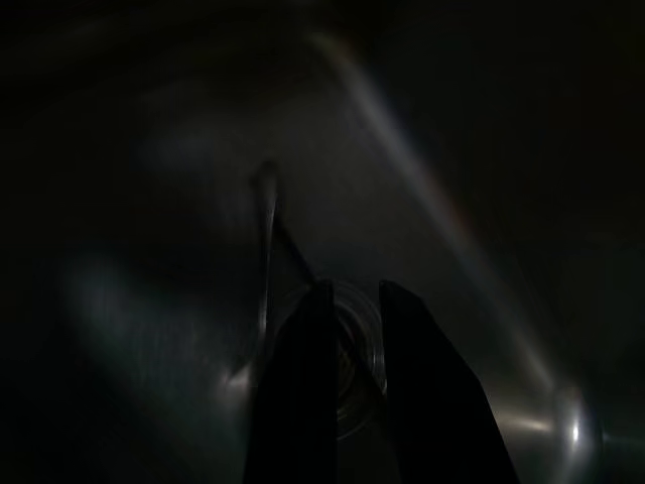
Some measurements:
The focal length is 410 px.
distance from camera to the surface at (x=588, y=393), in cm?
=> 31.1 cm
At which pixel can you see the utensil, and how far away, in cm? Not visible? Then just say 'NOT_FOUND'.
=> (x=268, y=218), 24.9 cm
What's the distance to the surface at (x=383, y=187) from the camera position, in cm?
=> 29.7 cm
